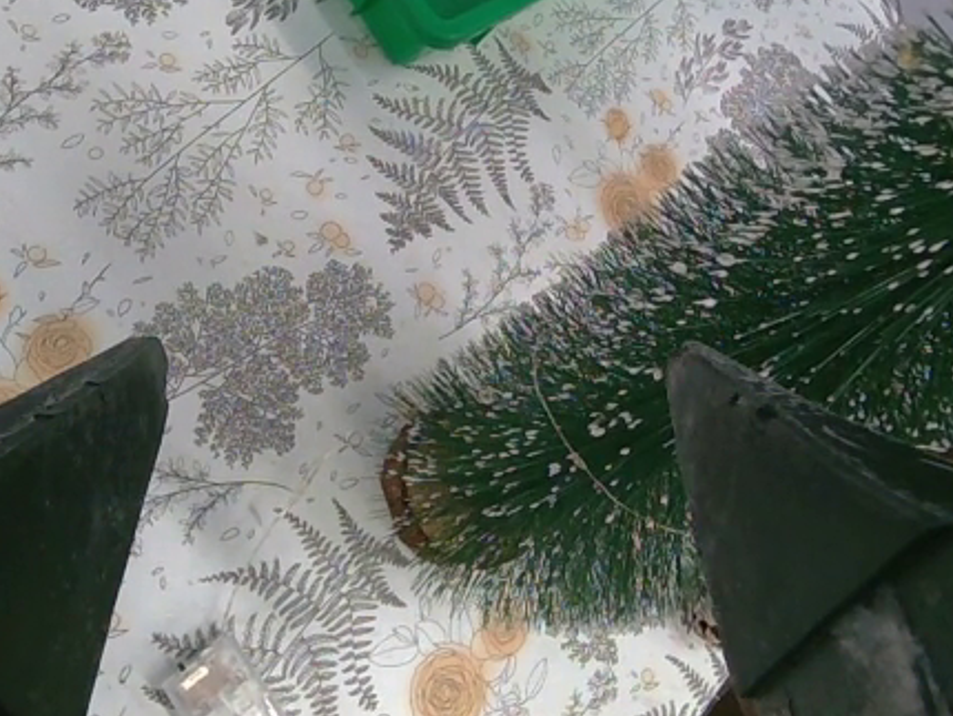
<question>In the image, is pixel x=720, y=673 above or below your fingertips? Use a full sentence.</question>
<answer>In the image, pixel x=720, y=673 is below the fingertips.</answer>
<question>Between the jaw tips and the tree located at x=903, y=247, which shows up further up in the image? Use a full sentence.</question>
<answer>In the image, the tree located at x=903, y=247 appears further up.</answer>
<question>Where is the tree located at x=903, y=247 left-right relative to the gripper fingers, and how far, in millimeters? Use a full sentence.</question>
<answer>The left/right displacement of the tree located at x=903, y=247 relative to the tool tip is 88 mm to the right.</answer>
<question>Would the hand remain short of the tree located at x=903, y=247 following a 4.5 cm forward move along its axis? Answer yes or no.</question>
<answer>No.</answer>
